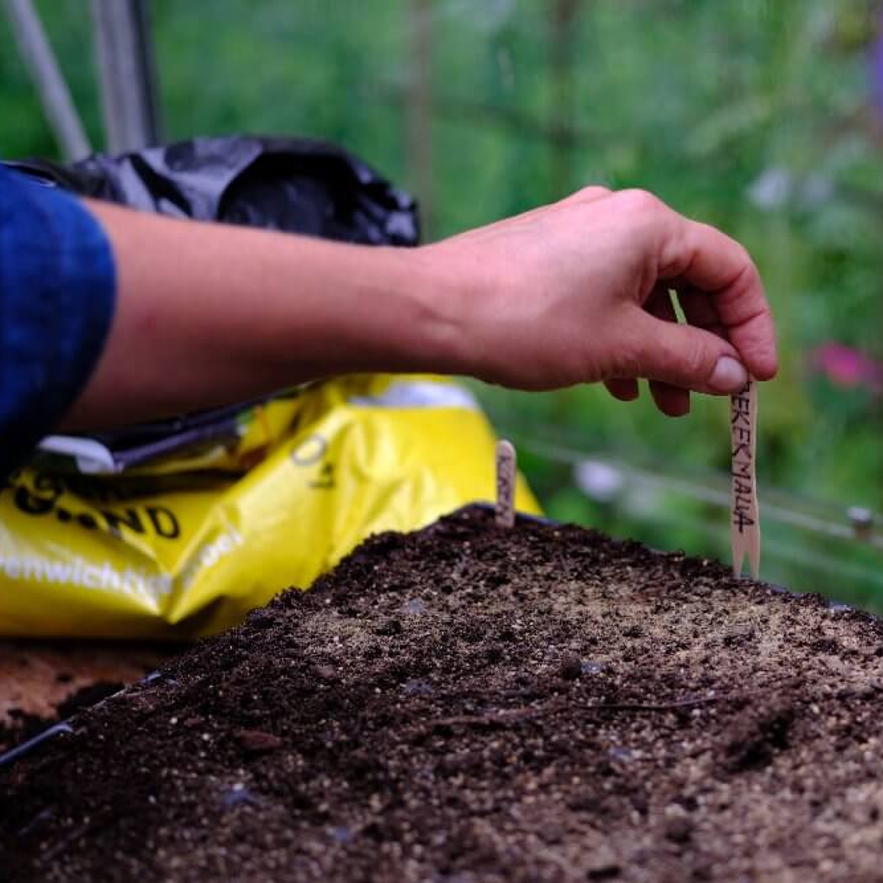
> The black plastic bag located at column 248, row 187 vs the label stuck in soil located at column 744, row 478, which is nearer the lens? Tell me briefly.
the label stuck in soil
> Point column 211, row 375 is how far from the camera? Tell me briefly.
It's 74.0 centimetres away.
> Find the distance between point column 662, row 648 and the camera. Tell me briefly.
Close to 87.1 centimetres.
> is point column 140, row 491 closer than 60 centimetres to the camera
No
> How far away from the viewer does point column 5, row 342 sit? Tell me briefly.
Roughly 70.3 centimetres from the viewpoint.
